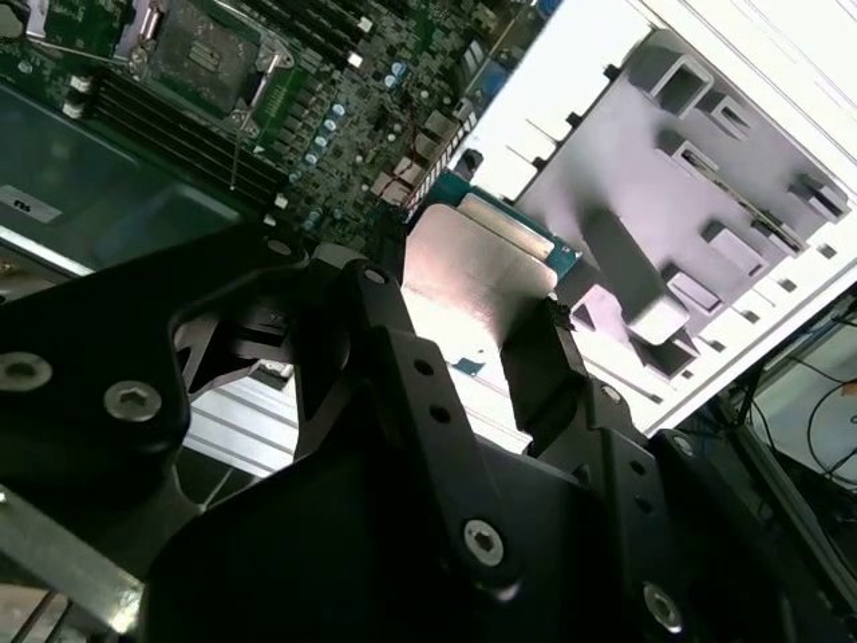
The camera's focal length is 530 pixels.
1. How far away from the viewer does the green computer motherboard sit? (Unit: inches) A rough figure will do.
15 inches.
